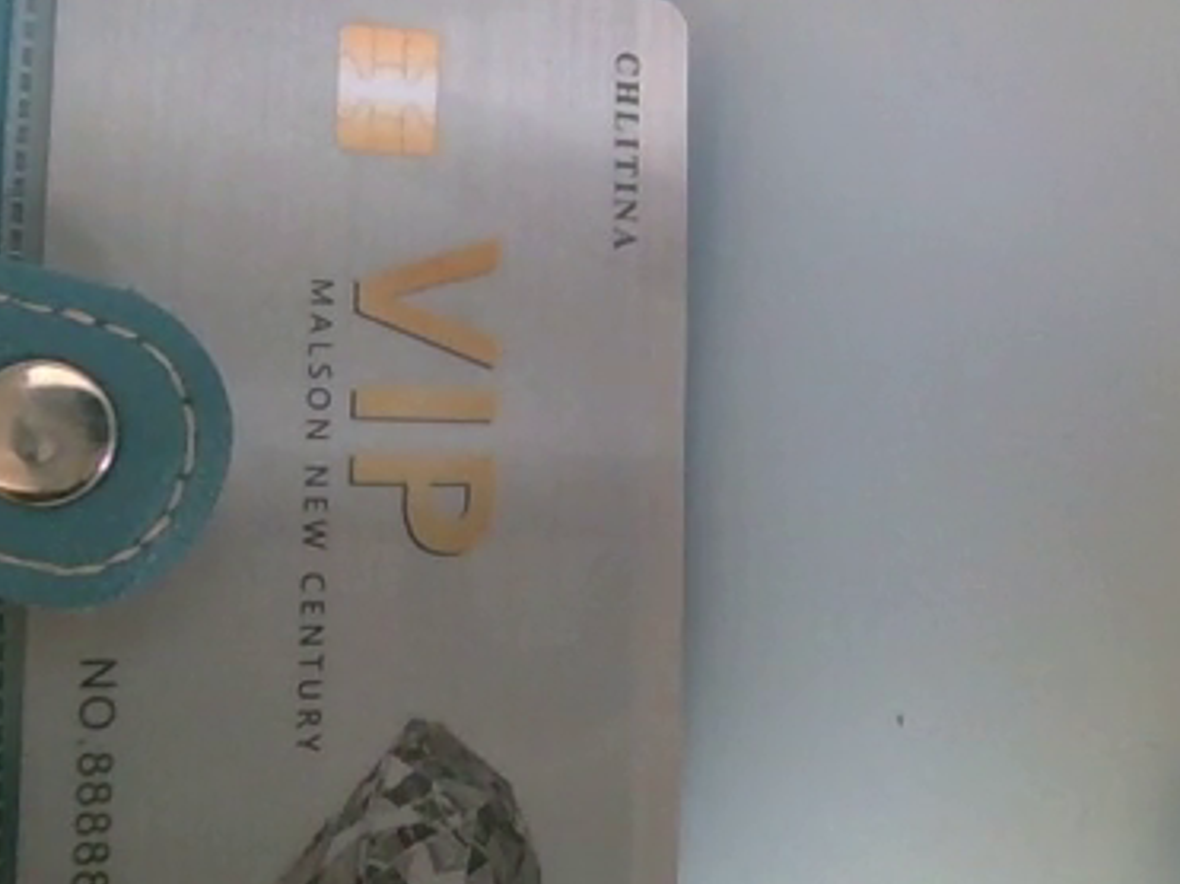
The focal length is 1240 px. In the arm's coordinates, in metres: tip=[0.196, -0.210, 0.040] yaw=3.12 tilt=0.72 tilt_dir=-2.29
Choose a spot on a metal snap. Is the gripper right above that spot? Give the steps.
Metal snap: pixel (39, 421)
Going straight down, the gripper lands at: (511, 776)
Gap right in the picture ~ -0.038 m
Gap up in the picture ~ 0.030 m
Picture right, in the arm's axes = (cos(yaw), sin(yaw)) = (cos(3.12), sin(3.12)) = (-1.000, 0.022)
Picture up, in the arm's axes = (-sin(yaw), cos(yaw)) = (-0.022, -1.000)
Move = gap right * picture right + gap up * picture up = -0.038 * (-1.000, 0.022) + 0.030 * (-0.022, -1.000) = (0.037, -0.031) m
Goal = tip + move = (0.196, -0.210) + (0.037, -0.031) = (0.233, -0.241) m
Distance to move = sqrt(0.037**2 + (-0.031)**2) = 0.048 m
Lined up (within 0.02 m)? 0.048 >= 0.02, so no
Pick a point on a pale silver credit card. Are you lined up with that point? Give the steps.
Pale silver credit card: pixel (367, 755)
Going straight down, the gripper lands at: (511, 776)
Gap right in the picture ~ -0.012 m
Gap up in the picture ~ 0.003 m
Picture right, in the arm's axes = (cos(yaw), sin(yaw)) = (cos(3.12), sin(3.12)) = (-1.000, 0.022)
Picture up, in the arm's axes = (-sin(yaw), cos(yaw)) = (-0.022, -1.000)
Move = gap right * picture right + gap up * picture up = -0.012 * (-1.000, 0.022) + 0.003 * (-0.022, -1.000) = (0.012, -0.003) m
Goal = tip + move = (0.196, -0.210) + (0.012, -0.003) = (0.208, -0.213) m
Distance to move = sqrt(0.012**2 + (-0.003)**2) = 0.012 m
Lined up (within 0.02 m)? 0.012 < 0.02, so yes
